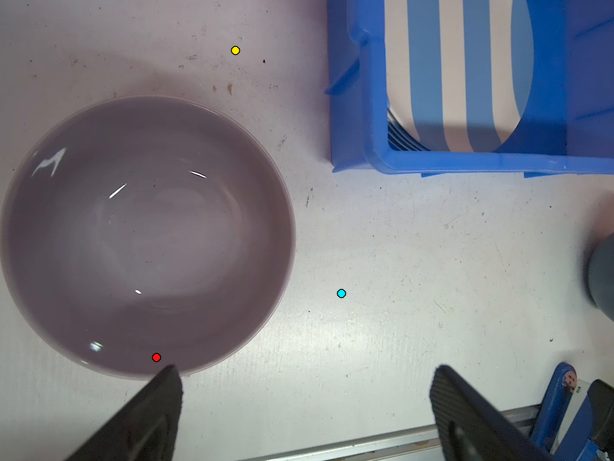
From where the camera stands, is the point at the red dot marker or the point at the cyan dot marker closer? The point at the red dot marker
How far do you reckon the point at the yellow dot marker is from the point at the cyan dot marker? Approximately 22.3 cm
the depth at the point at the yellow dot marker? Approximately 23.9 cm
